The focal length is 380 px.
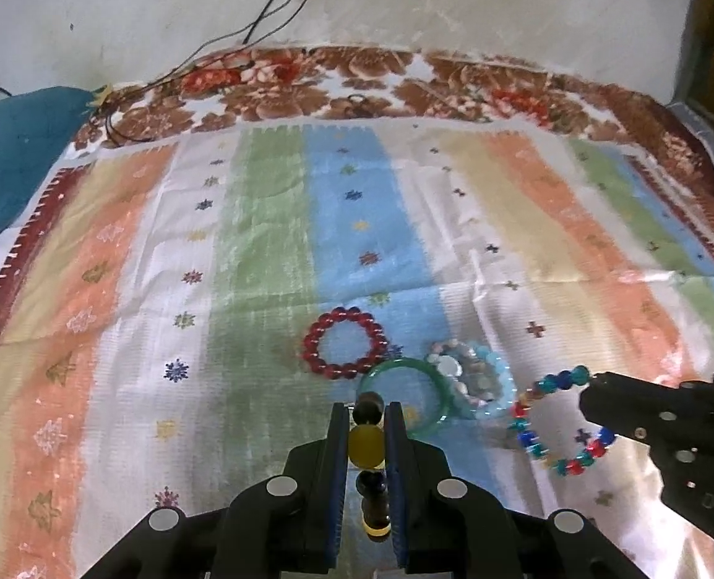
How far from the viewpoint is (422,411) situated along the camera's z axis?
286 millimetres

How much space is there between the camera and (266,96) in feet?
2.259

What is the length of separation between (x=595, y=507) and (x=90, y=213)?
0.680 m

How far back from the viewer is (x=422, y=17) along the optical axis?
73.5cm

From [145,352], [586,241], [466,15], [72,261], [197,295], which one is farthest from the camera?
[466,15]

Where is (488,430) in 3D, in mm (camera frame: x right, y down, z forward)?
(104, 110, 272)

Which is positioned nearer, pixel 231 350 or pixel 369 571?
pixel 369 571

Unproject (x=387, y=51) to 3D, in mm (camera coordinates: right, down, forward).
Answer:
(66, -559, 763)

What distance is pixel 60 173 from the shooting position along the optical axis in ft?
1.742

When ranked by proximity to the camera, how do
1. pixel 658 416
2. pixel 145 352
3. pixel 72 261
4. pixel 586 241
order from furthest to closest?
pixel 586 241, pixel 72 261, pixel 145 352, pixel 658 416

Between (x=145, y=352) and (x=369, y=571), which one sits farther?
(x=145, y=352)

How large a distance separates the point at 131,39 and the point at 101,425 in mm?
881

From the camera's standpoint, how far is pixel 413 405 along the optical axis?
0.951 ft

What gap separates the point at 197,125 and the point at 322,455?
703 millimetres

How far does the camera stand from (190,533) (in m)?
0.059

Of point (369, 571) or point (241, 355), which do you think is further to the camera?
point (241, 355)

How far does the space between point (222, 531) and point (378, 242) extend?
37.3cm

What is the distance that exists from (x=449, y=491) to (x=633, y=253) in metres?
0.543

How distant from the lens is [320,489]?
0.074 m

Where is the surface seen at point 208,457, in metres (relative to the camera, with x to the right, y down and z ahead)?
(-0.110, 0.121, 0.244)

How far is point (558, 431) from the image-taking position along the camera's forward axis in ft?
0.871

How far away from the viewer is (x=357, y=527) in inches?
8.66

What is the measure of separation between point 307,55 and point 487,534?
3.026 ft
